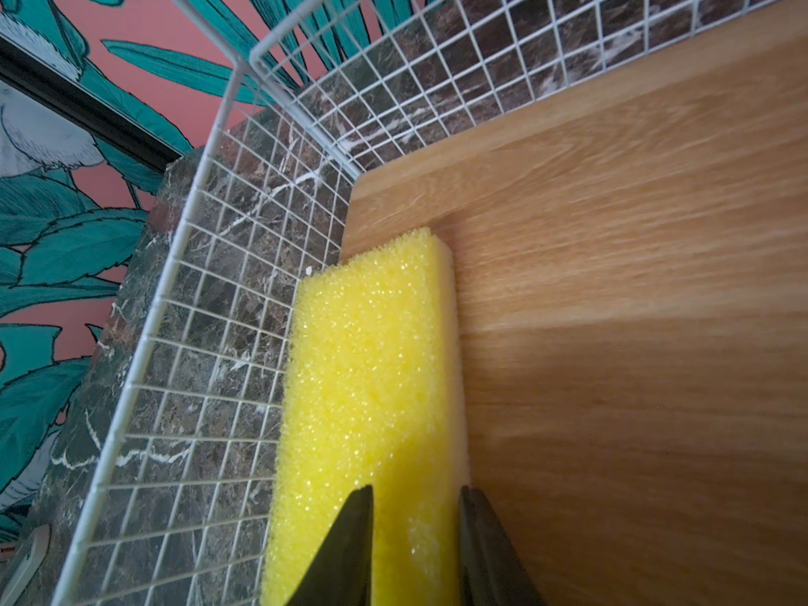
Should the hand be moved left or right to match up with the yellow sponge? left
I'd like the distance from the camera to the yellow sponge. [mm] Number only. 109
